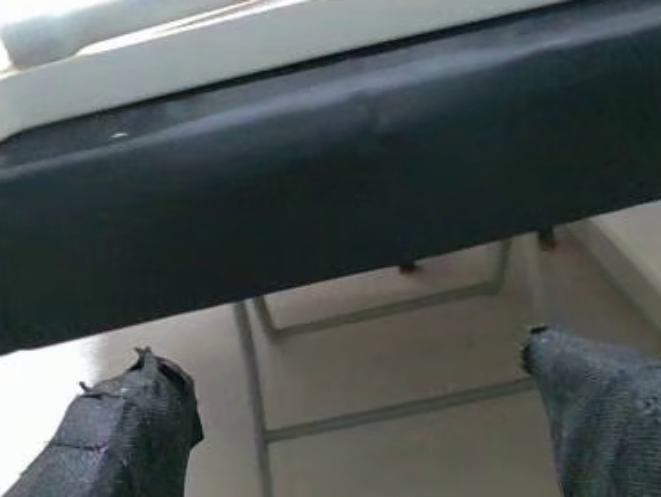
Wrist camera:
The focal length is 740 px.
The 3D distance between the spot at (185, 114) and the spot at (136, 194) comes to 2.0 inches.
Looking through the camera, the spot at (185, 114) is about 15.8 inches away.
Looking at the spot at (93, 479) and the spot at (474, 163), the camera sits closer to the spot at (93, 479).
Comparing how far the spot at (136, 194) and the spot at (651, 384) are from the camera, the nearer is the spot at (651, 384).
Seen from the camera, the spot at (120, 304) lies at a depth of 16.3 inches.
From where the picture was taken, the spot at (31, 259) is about 15.9 inches away.
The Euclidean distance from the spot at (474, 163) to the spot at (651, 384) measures 12.5 inches.
